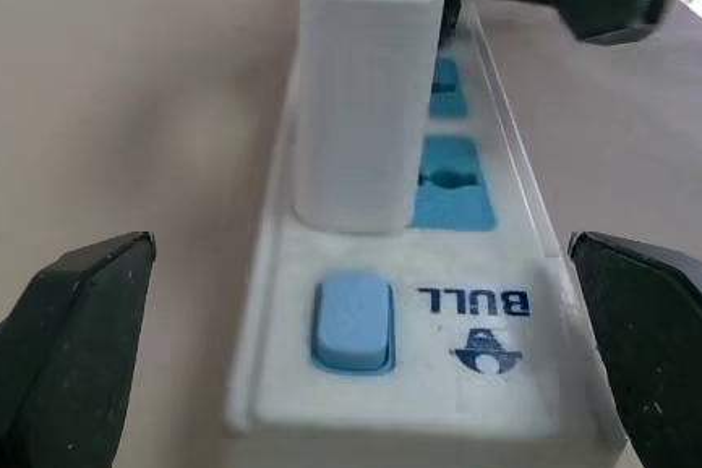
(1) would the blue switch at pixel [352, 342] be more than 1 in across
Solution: no
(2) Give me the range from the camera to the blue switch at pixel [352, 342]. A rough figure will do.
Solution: about 10 cm
